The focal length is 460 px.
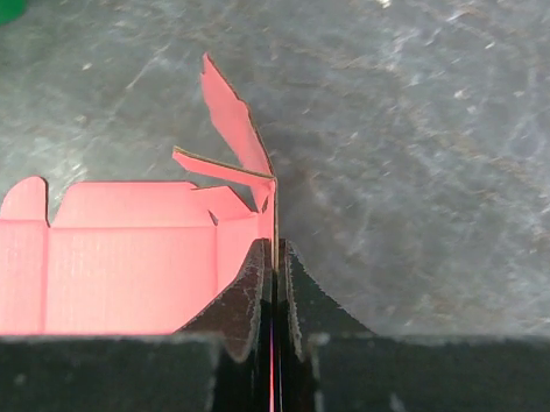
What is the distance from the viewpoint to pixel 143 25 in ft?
0.74

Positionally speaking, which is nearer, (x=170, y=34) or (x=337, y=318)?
(x=337, y=318)

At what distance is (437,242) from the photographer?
0.24 m

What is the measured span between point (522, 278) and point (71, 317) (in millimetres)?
230

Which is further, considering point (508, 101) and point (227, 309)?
point (508, 101)

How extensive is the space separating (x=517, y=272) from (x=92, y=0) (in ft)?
0.85

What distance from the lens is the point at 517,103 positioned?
242 millimetres

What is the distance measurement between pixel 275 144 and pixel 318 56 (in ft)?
0.17

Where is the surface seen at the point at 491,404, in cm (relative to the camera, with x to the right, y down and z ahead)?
(1.5, 1.4, 3.1)

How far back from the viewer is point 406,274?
0.770 feet

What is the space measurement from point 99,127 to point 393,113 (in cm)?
14.8

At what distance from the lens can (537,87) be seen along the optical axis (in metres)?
0.24

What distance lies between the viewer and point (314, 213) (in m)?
0.23

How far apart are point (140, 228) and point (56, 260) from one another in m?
0.04

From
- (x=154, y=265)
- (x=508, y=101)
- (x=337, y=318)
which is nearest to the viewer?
(x=337, y=318)

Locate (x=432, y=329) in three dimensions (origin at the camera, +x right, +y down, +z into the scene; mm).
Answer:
(82, 64, 236)

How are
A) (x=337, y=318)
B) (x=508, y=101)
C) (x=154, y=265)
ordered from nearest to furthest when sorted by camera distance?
(x=337, y=318) < (x=154, y=265) < (x=508, y=101)

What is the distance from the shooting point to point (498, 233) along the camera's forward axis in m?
0.24

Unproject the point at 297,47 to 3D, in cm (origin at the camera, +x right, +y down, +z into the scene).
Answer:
(1.2, -8.2, 23.1)

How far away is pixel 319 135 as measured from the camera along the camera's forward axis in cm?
23.2

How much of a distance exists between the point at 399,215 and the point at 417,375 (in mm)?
210

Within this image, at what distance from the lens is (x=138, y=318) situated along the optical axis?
218mm

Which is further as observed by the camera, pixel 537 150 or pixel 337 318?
pixel 537 150
